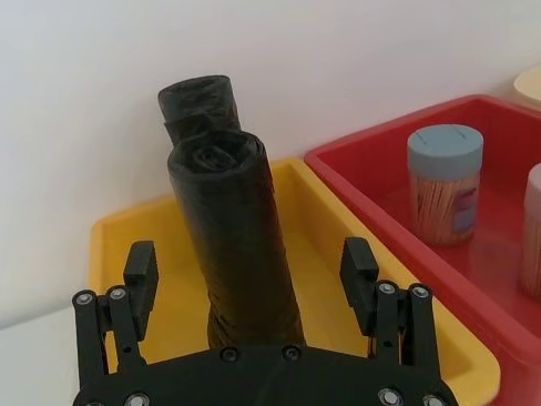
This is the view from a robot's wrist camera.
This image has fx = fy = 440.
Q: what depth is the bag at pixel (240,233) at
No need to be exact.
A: 19 centimeters
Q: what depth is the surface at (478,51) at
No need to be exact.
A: 42 centimeters
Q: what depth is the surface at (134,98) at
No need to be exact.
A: 31 centimeters
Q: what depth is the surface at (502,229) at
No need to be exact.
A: 37 centimeters
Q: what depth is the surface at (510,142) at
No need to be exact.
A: 40 centimeters
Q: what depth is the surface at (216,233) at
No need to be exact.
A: 18 centimeters
